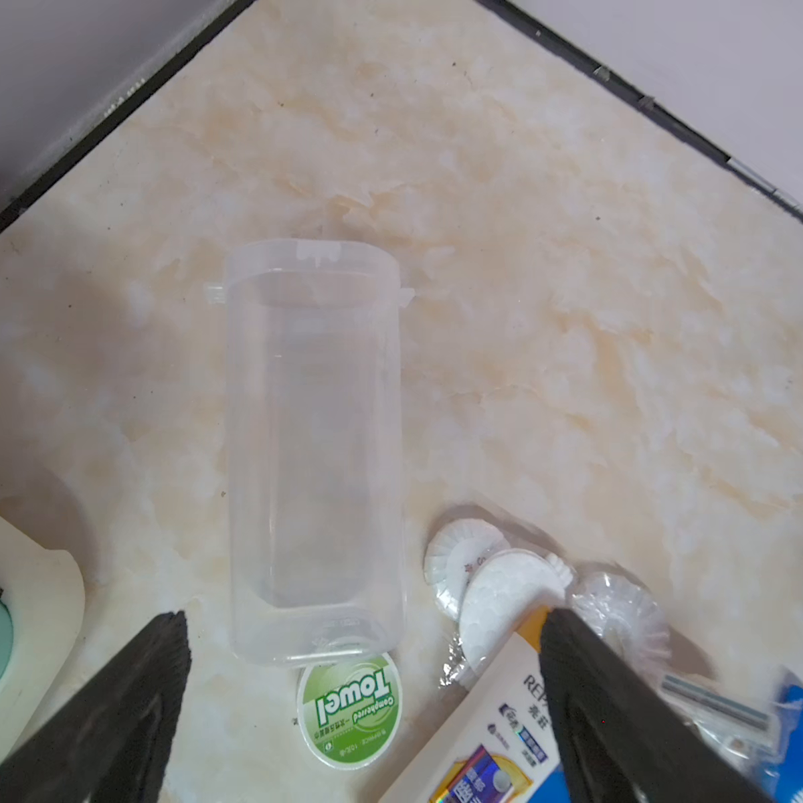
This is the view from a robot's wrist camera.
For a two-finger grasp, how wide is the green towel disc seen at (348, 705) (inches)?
1.7
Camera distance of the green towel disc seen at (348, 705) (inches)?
7.6
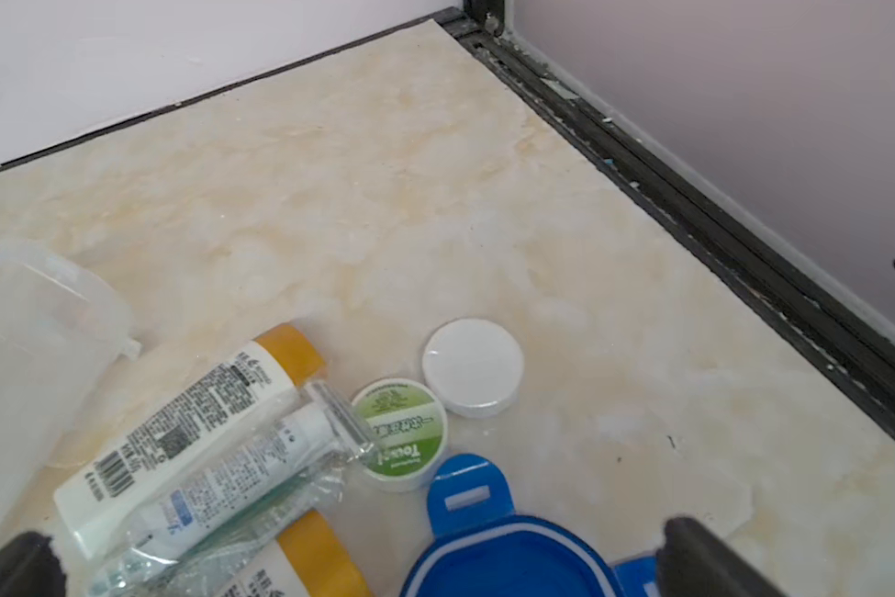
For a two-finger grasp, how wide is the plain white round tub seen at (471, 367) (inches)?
1.9
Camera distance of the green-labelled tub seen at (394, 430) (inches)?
10.6
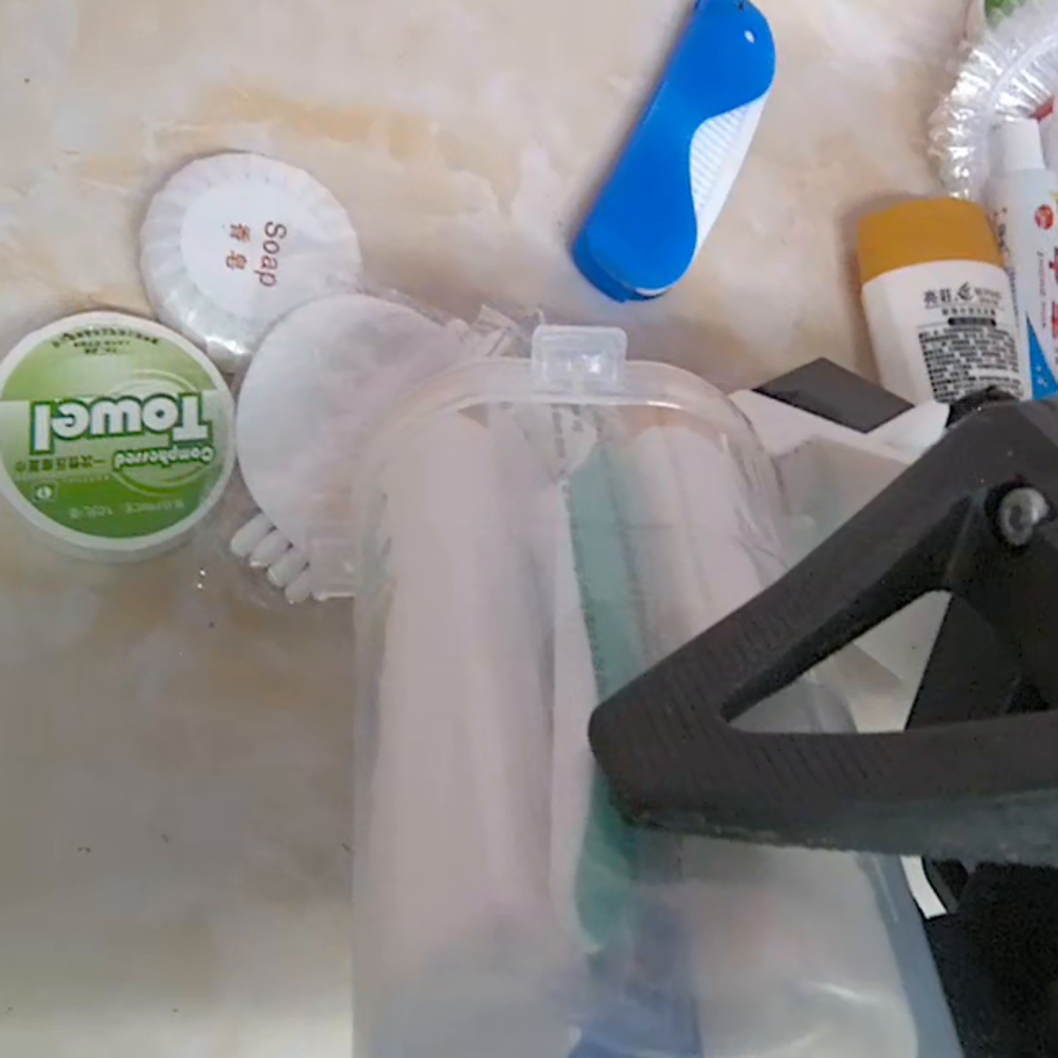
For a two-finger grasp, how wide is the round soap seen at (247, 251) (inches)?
1.8
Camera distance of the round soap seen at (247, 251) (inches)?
9.4
